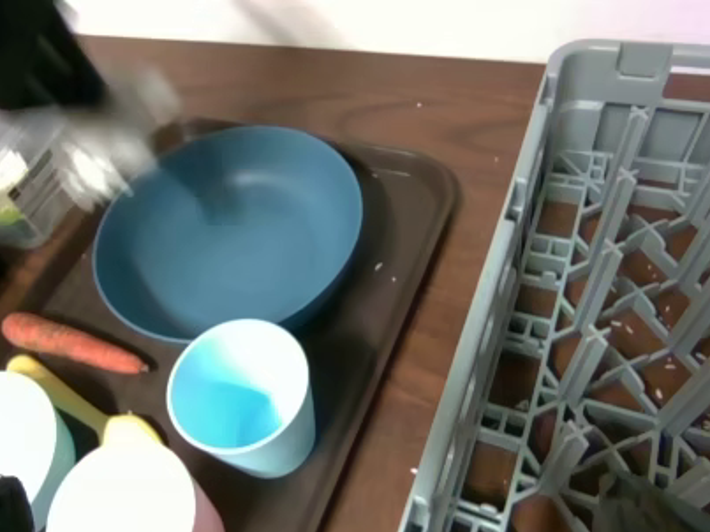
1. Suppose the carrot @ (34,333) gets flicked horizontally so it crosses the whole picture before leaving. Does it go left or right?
Right.
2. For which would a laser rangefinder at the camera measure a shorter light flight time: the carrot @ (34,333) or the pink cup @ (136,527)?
The pink cup.
